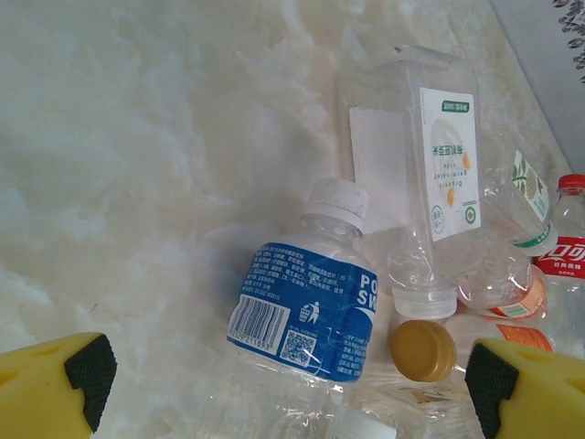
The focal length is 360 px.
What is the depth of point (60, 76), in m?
0.14
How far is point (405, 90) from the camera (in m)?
0.20
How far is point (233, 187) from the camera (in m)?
0.18
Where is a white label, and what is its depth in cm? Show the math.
Location: (377, 128)
Opposite edges: (374, 109), (386, 229)
Size in pixels = sqrt((386 - 374)**2 + (229 - 109)**2) = 121 px
Actual size ~ 8.5 cm
Depth = focal length * actual size / size in pixels = 360 * 8.5 / 121 = 25.3 cm
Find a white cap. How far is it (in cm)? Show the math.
Location: (338, 198)
Opposite edges: (312, 192), (366, 209)
Size in pixels = sqrt((366 - 312)**2 + (209 - 192)**2) = 57 px
Actual size ~ 2.8 cm
Depth = focal length * actual size / size in pixels = 360 * 2.8 / 57 = 17.7 cm
